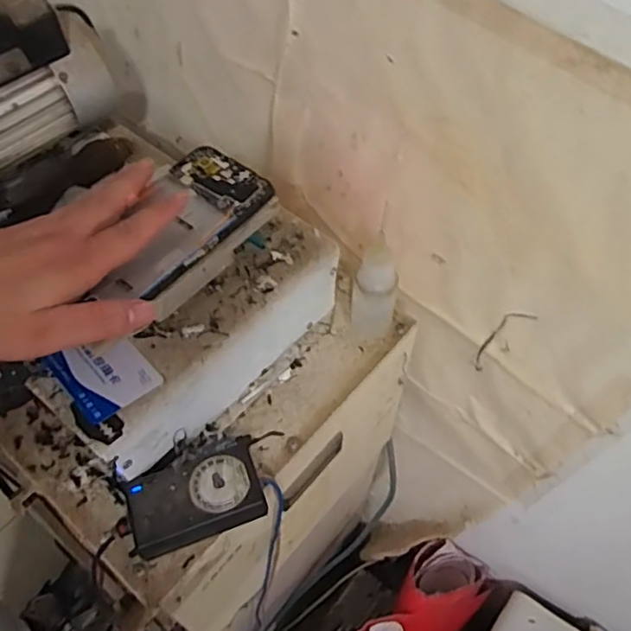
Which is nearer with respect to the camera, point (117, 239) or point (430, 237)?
point (117, 239)

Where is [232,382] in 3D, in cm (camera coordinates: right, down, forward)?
(-6.4, 5.2, 46.9)

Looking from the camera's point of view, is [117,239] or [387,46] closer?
[117,239]

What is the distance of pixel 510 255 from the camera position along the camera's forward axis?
48.7cm

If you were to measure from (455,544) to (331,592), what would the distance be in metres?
0.257

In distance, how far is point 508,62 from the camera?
39.5cm

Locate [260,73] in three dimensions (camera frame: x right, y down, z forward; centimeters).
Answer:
(-5.1, -22.6, 56.5)

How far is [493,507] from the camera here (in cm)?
76.8

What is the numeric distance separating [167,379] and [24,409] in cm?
15.2

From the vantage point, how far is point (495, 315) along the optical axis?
54.3 cm

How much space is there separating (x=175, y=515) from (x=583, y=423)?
0.376 m

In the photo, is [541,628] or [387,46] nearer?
[387,46]

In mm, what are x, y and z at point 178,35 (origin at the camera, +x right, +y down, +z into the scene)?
(-136, -279, 603)

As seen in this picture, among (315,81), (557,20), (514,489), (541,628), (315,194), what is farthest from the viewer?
(541,628)

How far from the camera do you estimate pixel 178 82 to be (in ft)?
2.149

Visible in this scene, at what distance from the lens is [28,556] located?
1.413m

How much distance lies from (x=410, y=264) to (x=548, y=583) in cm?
54.3

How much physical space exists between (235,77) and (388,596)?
2.788ft

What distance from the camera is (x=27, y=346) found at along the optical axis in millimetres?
338

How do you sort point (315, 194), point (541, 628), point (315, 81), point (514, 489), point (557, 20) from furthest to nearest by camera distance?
1. point (541, 628)
2. point (514, 489)
3. point (315, 194)
4. point (315, 81)
5. point (557, 20)

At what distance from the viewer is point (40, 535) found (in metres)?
1.429

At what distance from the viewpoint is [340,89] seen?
1.680 feet

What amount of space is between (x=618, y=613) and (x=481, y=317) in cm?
48.8
